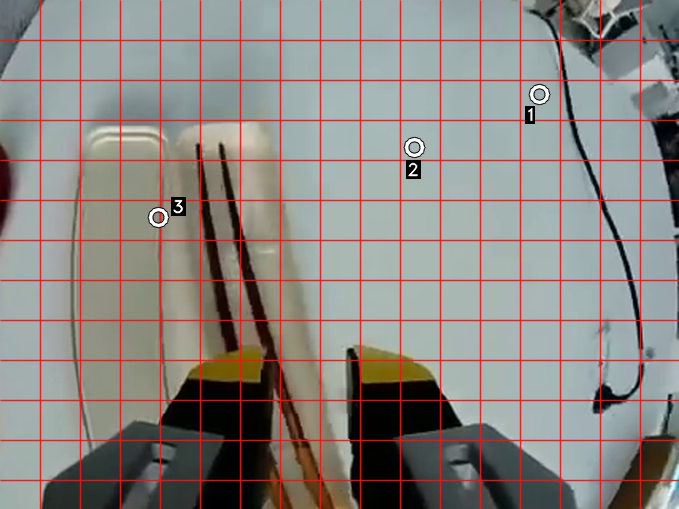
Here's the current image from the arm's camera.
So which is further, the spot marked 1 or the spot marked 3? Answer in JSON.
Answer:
{"estimate": "spot marked 1"}
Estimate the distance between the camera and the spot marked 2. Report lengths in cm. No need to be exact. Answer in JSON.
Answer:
{"estimate_cm": 22}
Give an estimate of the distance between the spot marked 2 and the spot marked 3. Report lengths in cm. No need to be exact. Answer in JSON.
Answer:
{"estimate_cm": 17}
